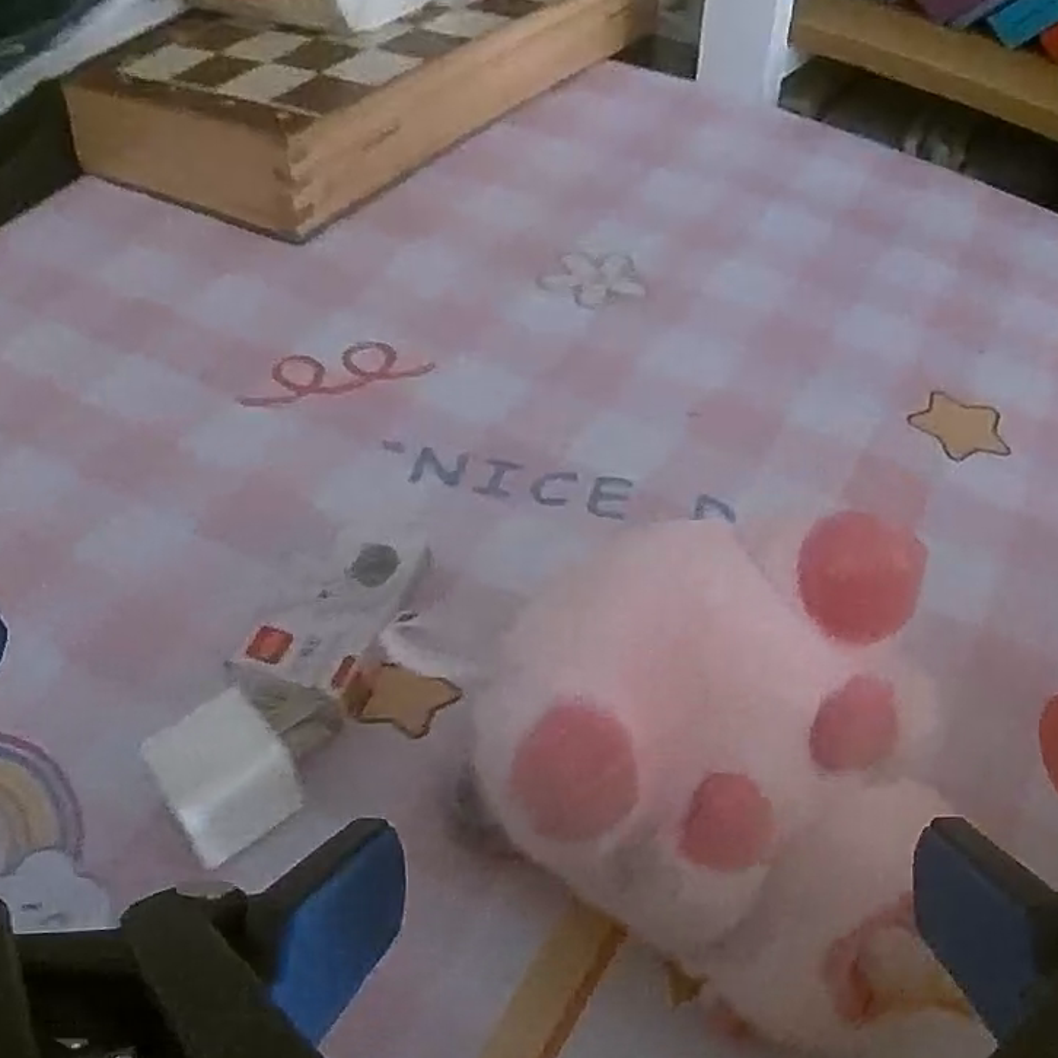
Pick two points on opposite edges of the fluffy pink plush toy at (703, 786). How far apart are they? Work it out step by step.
Real size ≈ 7.3 cm
Opposite edges: (474, 800), (895, 776)
Apparent size = √((895 − 474)² + (800 − 776)²) = 422 px
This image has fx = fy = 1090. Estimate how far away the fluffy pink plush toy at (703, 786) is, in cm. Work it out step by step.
Depth = focal length × real size / apparent size = 1090 × 7.3 / 422 = 18.9 cm
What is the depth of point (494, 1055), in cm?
20.9
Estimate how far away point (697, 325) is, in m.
0.378
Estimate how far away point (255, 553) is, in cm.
29.2
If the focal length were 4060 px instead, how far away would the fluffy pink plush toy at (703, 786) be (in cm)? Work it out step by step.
Depth = focal length × real size / apparent size = 4060 × 7.3 / 422 = 70.2 cm
